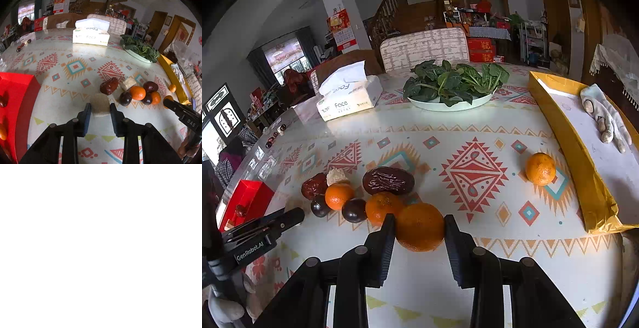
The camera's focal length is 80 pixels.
(1) What's the range from the camera to the wrinkly red date at <109, 86> (millimetres)? Tell me briefly.
Solution: Approximately 135 millimetres.
(2) Work out how far the point at <137, 86> is from the camera's viewpoint. Use millimetres. Answer in a sentence.
Solution: I'd estimate 142 millimetres.
(3) Is the camera closer to the point at <91, 29> than to the pale beige chunk at <100, 106>?
Solution: no
(4) In this picture, how far from the camera is the point at <60, 33> (millimetres)? Answer in a sentence.
Solution: The camera is 329 millimetres from the point at <60, 33>.
(5) What's the length of the vector from the wrinkly red date at <109, 86> to the pale beige chunk at <100, 106> (millimetres)? Tell me briefly.
Solution: 40 millimetres or so.
(6) For my depth test, please say which of the point at <156, 82> and the point at <47, 33> is the farther object. Answer in a sentence.
Solution: That's the point at <47, 33>.
